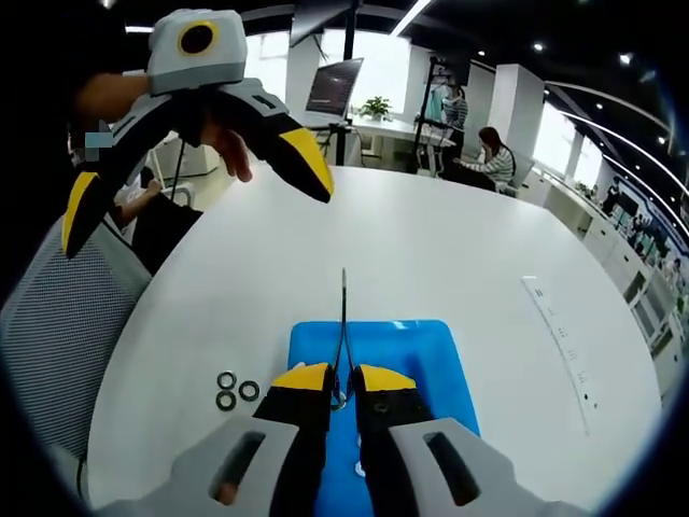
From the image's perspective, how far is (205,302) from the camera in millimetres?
223

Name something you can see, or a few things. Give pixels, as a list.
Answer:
- tweezers [342, 312]

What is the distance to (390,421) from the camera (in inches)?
2.44

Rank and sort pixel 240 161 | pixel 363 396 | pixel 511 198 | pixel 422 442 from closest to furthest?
1. pixel 422 442
2. pixel 363 396
3. pixel 240 161
4. pixel 511 198

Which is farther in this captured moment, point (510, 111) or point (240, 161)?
point (510, 111)

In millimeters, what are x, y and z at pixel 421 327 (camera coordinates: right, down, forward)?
(61, 51, 170)

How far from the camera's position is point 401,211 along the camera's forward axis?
429 millimetres

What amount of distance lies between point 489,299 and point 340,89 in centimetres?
75.9

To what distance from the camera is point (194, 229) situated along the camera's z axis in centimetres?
32.9

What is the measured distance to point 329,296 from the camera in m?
0.251

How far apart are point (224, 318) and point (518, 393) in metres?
0.325

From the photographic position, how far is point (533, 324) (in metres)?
0.230

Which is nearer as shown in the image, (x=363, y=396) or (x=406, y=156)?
(x=363, y=396)

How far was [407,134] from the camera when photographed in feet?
5.714

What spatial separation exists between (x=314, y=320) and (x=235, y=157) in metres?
0.175

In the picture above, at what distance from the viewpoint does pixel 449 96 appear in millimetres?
1260

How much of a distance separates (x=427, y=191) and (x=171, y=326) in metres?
0.592

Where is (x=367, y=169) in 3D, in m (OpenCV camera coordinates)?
(0.064, -0.274, 0.621)
